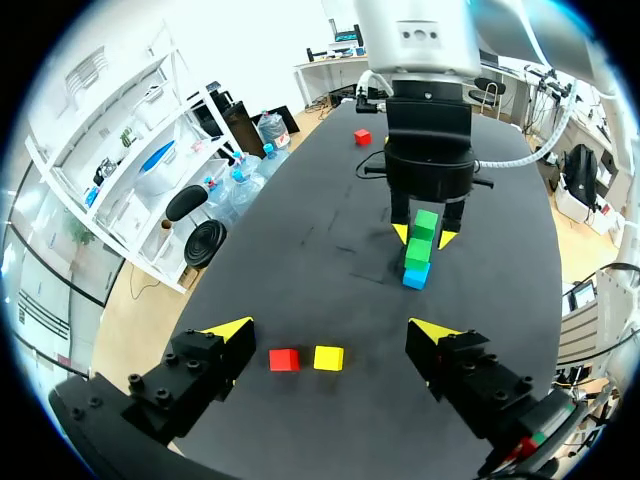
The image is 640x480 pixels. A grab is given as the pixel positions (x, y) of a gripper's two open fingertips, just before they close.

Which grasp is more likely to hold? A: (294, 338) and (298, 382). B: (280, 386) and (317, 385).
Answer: A

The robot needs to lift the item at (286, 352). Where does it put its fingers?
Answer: [[285, 338], [285, 383]]

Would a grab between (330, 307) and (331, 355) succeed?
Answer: No

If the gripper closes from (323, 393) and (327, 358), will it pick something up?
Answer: No

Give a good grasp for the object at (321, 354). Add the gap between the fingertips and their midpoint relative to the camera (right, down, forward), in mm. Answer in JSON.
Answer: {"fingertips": [[311, 357], [351, 359]], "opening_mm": 53, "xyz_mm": [2, 150, 247]}

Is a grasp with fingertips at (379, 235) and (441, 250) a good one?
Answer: Yes

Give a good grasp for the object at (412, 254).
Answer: [[402, 270], [415, 234]]

